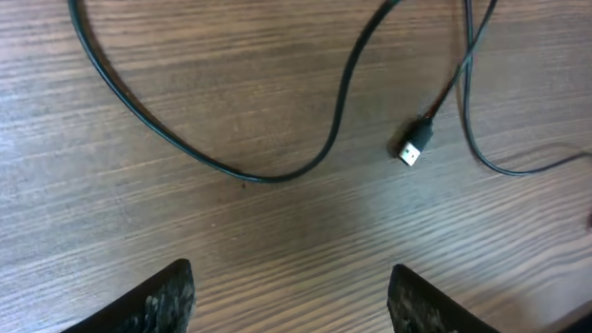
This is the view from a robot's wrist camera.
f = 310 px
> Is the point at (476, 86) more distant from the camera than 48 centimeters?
no
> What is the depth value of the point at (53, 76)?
That's 13.5 centimeters.
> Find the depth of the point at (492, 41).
Maybe 22.4 centimeters.
